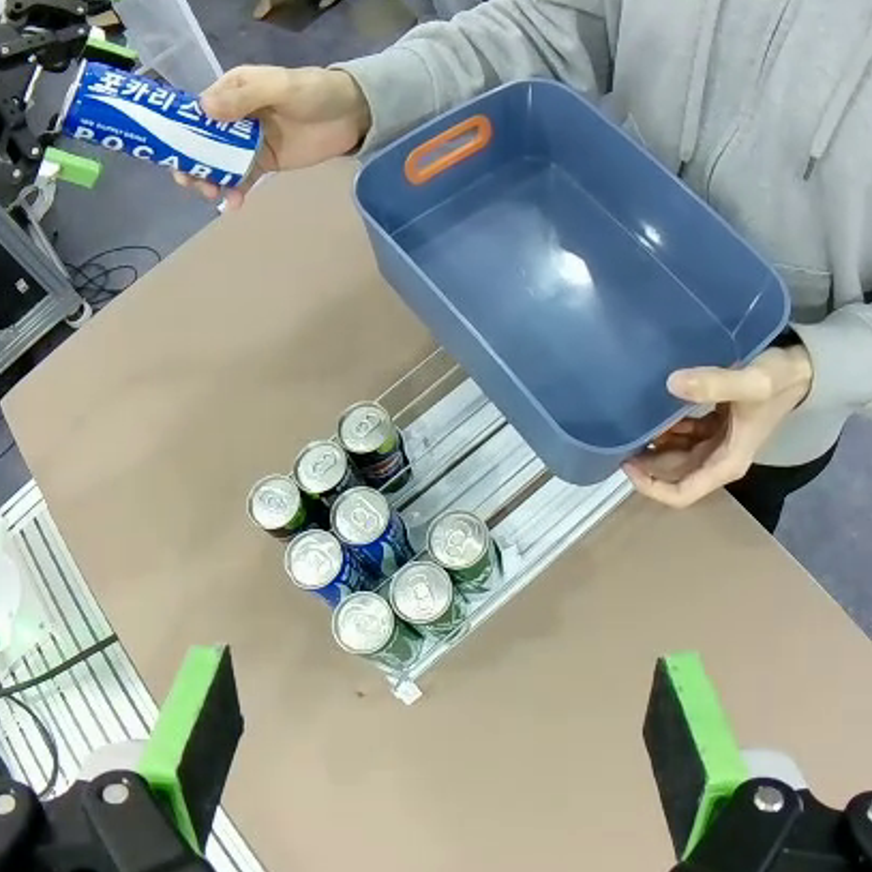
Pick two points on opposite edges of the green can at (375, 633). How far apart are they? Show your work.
True span ≈ 4.6 cm
Endpoints: (354, 655), (394, 615)
Span in the image = sqrt((394 - 354)^2 + (655 - 615)^2) = 57 px
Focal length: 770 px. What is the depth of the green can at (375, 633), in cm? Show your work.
Depth = focal length * true span / span in the image = 770 * 4.6 / 57 = 62.1 cm
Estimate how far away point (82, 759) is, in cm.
89.0
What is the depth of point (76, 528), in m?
0.862
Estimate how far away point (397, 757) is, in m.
0.704
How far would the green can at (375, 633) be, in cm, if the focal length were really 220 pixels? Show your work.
Depth = focal length * true span / span in the image = 220 * 4.6 / 57 = 17.8 cm
